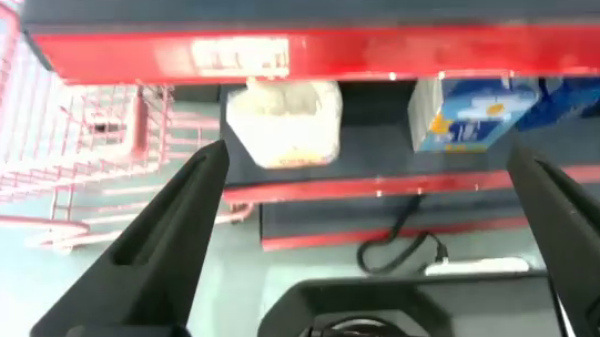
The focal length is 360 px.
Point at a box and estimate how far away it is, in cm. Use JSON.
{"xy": [463, 110], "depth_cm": 51.2}
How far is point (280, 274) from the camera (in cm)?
115.0
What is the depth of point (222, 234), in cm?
117.6
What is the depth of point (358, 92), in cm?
69.6
